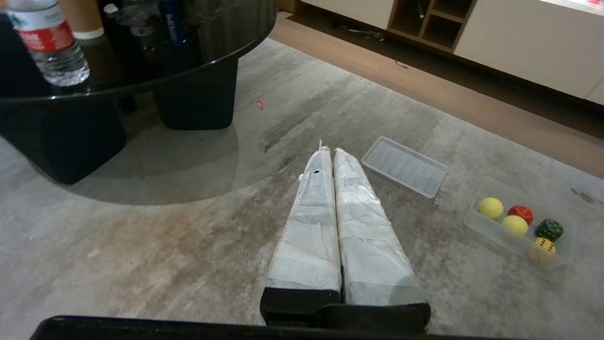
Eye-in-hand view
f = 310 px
Prompt: Of the point at x=175, y=302 and the point at x=197, y=216, which lies nearer to the camera?
Response: point at x=175, y=302

Prompt: Camera-to-point at x=234, y=276 range? (Unit: cm)
Response: 75.8

Prompt: Locate the red bottle label and estimate the distance from the camera (cm). If something is missing from the image, reply 'absent'.
Response: x=39, y=35, 45.1 cm

